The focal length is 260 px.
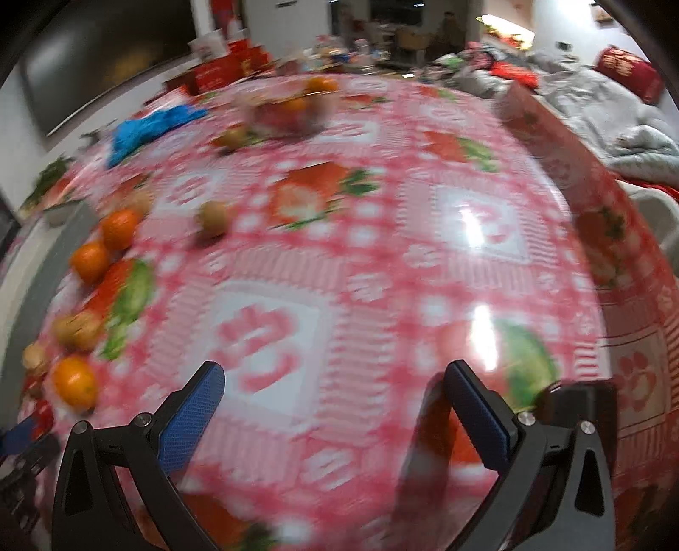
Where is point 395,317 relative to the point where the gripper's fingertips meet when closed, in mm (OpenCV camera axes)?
(31, -22, 2)

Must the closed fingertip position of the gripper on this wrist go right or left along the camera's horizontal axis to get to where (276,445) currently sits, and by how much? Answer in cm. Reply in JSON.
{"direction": "left", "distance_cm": 2.6}

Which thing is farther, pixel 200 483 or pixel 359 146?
pixel 359 146

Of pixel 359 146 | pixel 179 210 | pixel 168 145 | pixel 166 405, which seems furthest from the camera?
pixel 168 145

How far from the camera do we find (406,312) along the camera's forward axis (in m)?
0.13

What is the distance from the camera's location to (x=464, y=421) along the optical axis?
0.08m

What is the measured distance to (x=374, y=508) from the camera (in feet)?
0.27

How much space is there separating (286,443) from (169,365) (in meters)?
0.08

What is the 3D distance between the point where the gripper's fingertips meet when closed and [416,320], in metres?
0.05

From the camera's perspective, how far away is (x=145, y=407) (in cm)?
10.6

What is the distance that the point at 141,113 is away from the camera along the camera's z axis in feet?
1.21

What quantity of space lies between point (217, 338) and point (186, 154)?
26.1 centimetres

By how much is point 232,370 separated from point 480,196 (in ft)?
0.72

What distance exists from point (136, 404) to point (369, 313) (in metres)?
0.14

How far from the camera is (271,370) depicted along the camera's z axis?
11.8 cm

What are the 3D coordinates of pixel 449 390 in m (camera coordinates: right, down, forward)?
(0.052, 0.045, 0.102)

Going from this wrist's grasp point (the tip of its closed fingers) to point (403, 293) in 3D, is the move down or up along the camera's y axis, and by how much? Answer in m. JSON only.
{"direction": "up", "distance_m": 0.035}

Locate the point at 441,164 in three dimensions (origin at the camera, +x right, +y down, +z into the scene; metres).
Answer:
(0.101, -0.117, 0.209)

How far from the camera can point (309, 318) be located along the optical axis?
13.3 centimetres

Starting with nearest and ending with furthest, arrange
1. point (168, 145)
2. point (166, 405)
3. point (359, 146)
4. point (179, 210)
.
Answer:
point (166, 405) < point (179, 210) < point (359, 146) < point (168, 145)

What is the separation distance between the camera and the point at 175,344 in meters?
0.13

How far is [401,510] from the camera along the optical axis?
80 mm

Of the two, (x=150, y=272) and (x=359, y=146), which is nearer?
(x=150, y=272)

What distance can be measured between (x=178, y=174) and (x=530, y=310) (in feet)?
1.10

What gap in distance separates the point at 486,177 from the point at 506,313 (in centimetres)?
14.8

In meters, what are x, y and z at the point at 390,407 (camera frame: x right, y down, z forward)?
(0.026, 0.053, 0.107)
